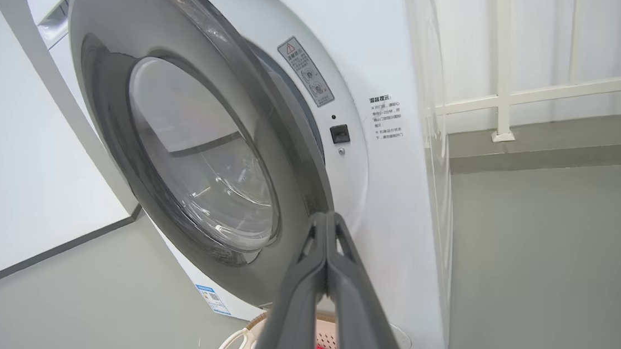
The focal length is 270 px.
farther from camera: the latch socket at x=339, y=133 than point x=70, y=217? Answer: no
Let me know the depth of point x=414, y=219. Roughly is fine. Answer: about 35 centimetres
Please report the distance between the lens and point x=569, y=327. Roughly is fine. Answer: about 48 centimetres
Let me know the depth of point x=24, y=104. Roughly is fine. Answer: about 153 centimetres
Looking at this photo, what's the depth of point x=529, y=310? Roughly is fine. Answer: about 54 centimetres
